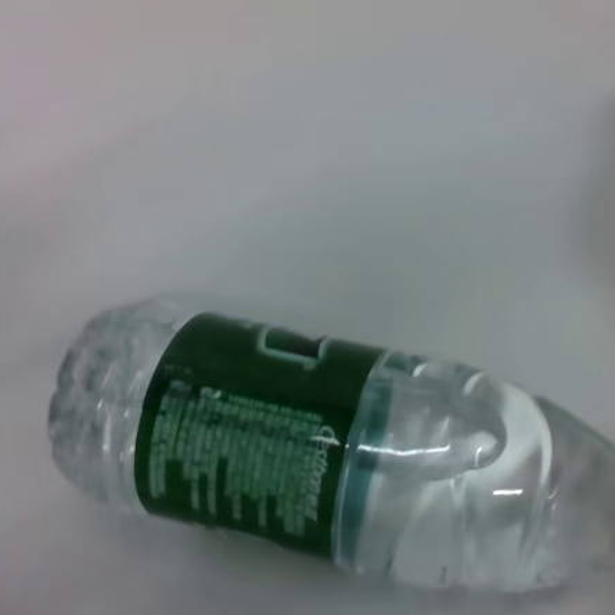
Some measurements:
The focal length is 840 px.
Pushing the bottle at (402,467) in a straight line until it touches the green label at (248,405): which way does the bottle at (402,467) travel in the camera's view, right or left?
Answer: left
To check whether a tray fits between them, you run a ruler from the green label at (248,405) toward the bottle at (402,467). Which way in the picture does it point, left or right?
Answer: right
